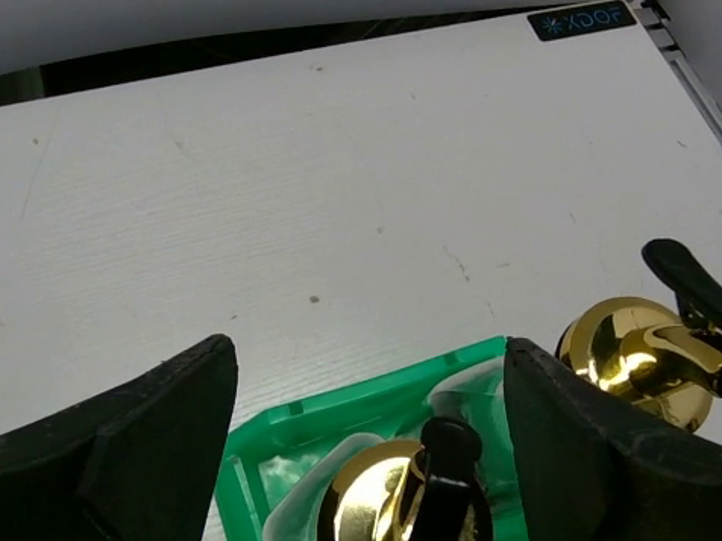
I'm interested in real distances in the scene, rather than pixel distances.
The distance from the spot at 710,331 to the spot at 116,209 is 41.0 centimeters.
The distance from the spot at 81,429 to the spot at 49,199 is 39.7 centimeters.
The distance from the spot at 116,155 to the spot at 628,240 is 40.0 centimeters.
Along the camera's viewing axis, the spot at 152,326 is 40.2 centimeters out.
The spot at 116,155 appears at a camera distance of 45.1 centimeters.
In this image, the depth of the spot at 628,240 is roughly 46.4 centimeters.
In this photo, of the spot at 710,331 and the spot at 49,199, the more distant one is the spot at 49,199.
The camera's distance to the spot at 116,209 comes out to 43.4 centimeters.
